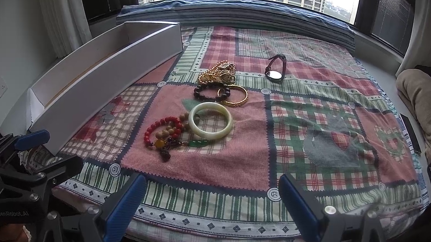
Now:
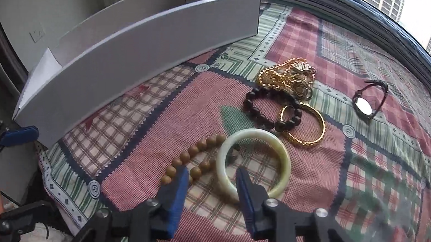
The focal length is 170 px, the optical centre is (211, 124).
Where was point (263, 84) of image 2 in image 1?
[203, 82]
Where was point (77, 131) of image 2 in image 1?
[84, 145]
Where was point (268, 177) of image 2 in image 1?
[221, 124]
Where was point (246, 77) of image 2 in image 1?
[191, 81]
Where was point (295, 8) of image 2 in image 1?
[216, 26]
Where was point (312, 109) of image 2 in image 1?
[237, 86]
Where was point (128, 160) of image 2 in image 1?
[134, 144]
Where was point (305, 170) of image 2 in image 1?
[241, 115]
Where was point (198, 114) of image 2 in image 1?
[169, 107]
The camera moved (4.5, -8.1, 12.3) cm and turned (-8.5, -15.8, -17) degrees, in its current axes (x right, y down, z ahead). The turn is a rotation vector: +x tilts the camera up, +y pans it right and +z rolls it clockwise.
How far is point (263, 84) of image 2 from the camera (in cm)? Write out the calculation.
In image 1: (203, 82)
Lens distortion: small
Without the rotation = (203, 82) rotated by (8.5, 15.8, 17) degrees = (269, 59)
Disparity in y = 59 - 84 = -25 px
Pixels from centre = 59 - 124 = -65 px
Depth = (focal length * move down - pixels from centre * move ahead) / disparity = (170 * (-8.1) - (-65) * 12.3) / (-25) = (-1377 - (-799.5)) / (-25) = -577.5 / (-25) = 23.1 cm
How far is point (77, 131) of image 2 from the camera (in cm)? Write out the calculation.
In image 1: (84, 145)
Lens distortion: too large to triangulate
Estimated depth ~ 21.3 cm
